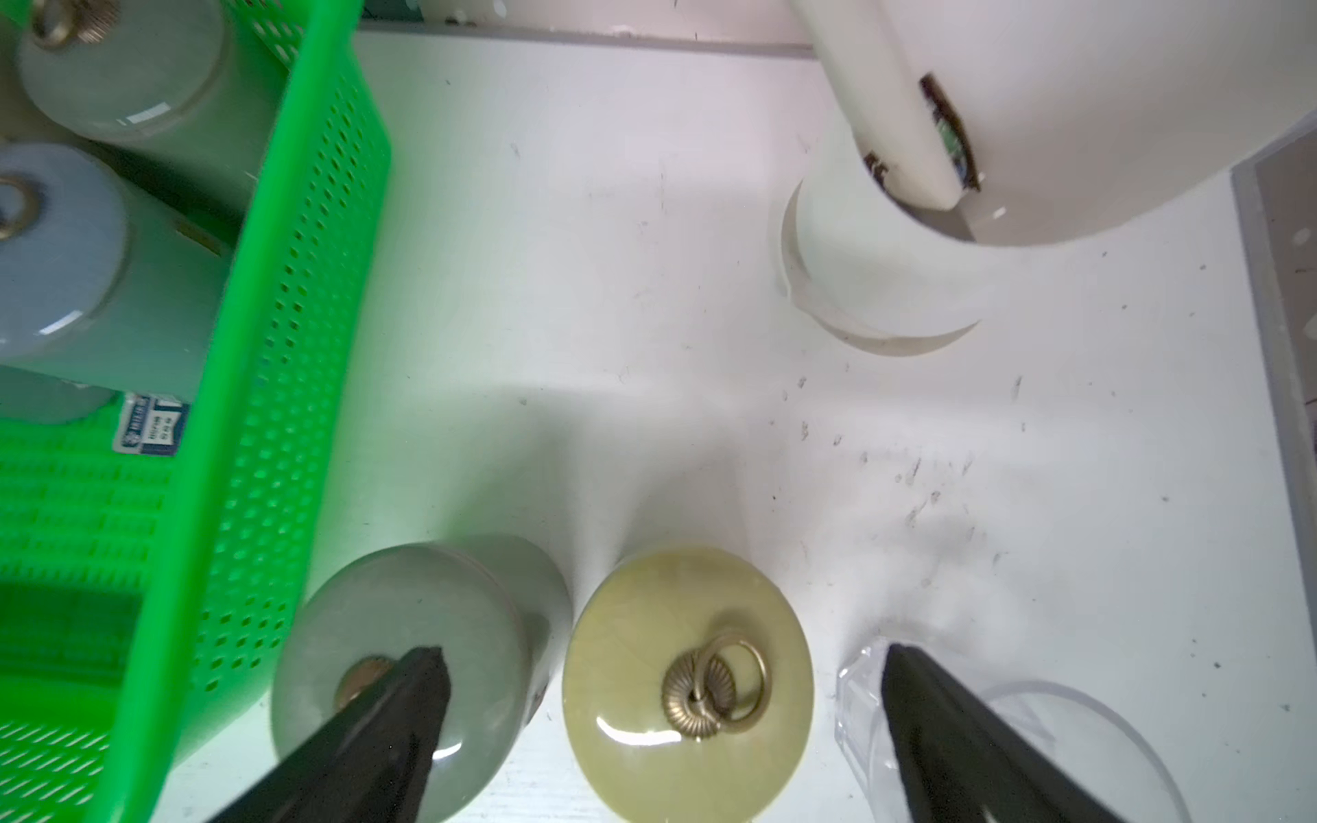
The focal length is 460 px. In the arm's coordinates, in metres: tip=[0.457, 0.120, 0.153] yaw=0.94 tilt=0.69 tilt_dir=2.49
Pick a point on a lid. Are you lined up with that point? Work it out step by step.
Lid: pixel (683, 598)
Going straight down, the gripper lands at: (661, 624)
Error right in the picture: about 0.006 m
Error up in the picture: about 0.007 m
Picture right, in the arm's axes = (cos(yaw), sin(yaw)) = (cos(0.94), sin(0.94)) = (0.590, 0.808)
Picture up, in the arm's axes = (-sin(yaw), cos(yaw)) = (-0.808, 0.590)
Move = error right * picture right + error up * picture up = 0.006 * (0.590, 0.808) + 0.007 * (-0.808, 0.590) = (-0.002, 0.009) m
Goal = tip + move = (0.457, 0.120) + (-0.002, 0.009) = (0.455, 0.129) m
Distance to move = sqrt((-0.002)^2 + 0.009^2) = 0.009 m
Lined up (within 0.02 m)? 0.009 < 0.02, so yes
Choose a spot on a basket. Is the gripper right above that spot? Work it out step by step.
Basket: pixel (121, 575)
Going straight down, the gripper lands at: (661, 624)
Error right in the picture: about -0.267 m
Error up in the picture: about 0.002 m
Picture right, in the arm's axes = (cos(yaw), sin(yaw)) = (cos(0.94), sin(0.94)) = (0.590, 0.808)
Picture up, in the arm's axes = (-sin(yaw), cos(yaw)) = (-0.808, 0.590)
Move = error right * picture right + error up * picture up = -0.267 * (0.590, 0.808) + 0.002 * (-0.808, 0.590) = (-0.159, -0.215) m
Goal = tip + move = (0.457, 0.120) + (-0.159, -0.215) = (0.298, -0.095) m
Distance to move = sqrt((-0.159)^2 + (-0.215)^2) = 0.267 m
Lined up (within 0.02 m)? 0.267 >= 0.02, so no
